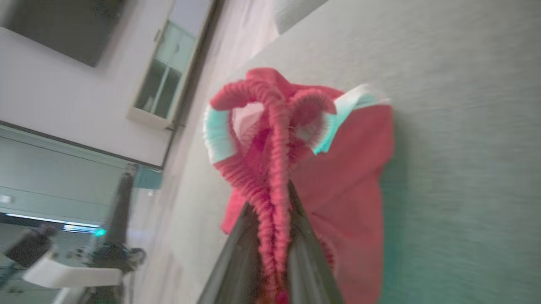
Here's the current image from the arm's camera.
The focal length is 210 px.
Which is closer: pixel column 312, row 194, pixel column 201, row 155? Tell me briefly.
Closer: pixel column 312, row 194

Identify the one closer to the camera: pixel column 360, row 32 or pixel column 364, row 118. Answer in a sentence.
Pixel column 364, row 118 is closer to the camera.

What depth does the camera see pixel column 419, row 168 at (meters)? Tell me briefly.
Somewhere near 0.136 m.

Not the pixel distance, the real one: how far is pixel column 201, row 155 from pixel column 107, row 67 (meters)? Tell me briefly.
Around 2.415 m, point to point.

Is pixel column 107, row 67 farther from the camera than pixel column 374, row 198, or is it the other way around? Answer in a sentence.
Pixel column 107, row 67 is the farther one.

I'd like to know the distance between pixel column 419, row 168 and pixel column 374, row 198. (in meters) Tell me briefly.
Close to 0.036 m.

